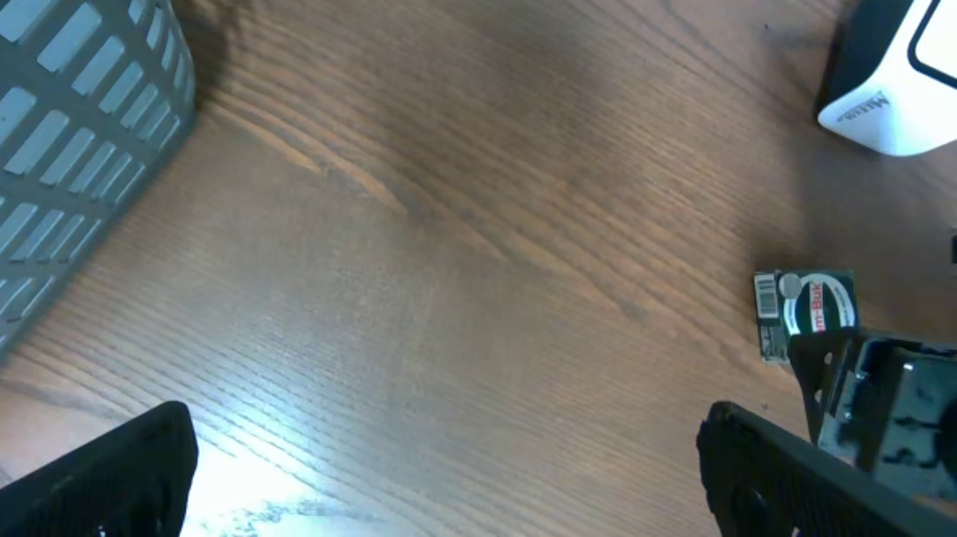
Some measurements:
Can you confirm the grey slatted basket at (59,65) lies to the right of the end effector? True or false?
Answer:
False.
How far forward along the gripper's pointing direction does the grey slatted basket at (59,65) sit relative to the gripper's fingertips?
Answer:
111 mm.
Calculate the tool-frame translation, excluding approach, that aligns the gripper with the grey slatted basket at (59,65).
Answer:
127 mm to the left, 51 mm up.
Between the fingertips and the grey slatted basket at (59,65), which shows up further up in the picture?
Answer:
The grey slatted basket at (59,65).
